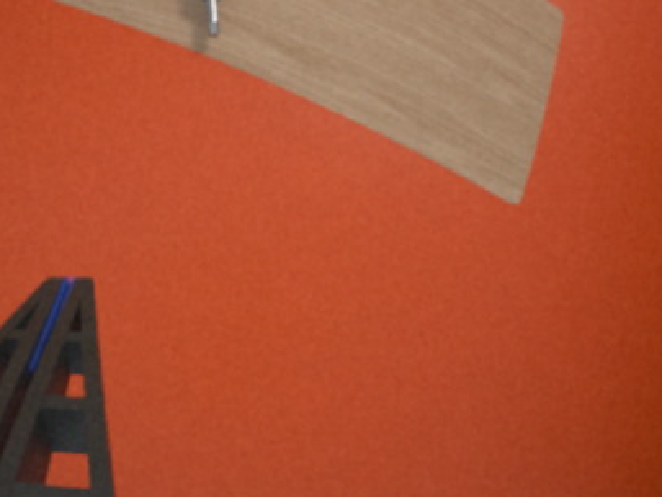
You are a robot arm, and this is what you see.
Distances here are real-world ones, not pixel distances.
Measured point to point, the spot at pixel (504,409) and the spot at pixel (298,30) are 0.334 m apart.
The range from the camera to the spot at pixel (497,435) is 0.398 m.
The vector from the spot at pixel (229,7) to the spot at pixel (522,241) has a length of 0.291 m.
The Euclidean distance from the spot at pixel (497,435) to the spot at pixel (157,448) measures 0.261 m.
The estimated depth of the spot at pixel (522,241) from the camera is 0.412 m.
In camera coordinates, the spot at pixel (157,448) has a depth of 0.340 m.
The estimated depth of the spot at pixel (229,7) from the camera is 0.374 m.
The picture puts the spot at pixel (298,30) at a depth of 0.384 m.
